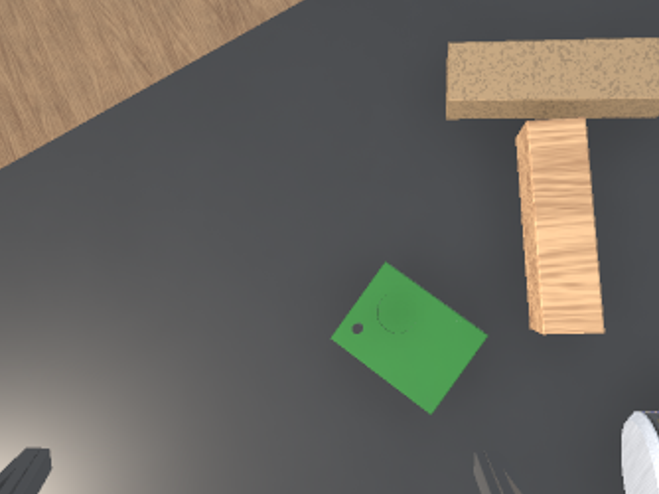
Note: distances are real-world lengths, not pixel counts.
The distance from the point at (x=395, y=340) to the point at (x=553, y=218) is 4.2 inches.
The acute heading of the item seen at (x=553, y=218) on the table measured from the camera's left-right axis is 88 degrees.
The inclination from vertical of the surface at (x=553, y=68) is 90 degrees.
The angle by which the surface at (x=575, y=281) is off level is 0 degrees.
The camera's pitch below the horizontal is 82 degrees.
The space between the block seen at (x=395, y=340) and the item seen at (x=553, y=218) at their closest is 1.0 inches.
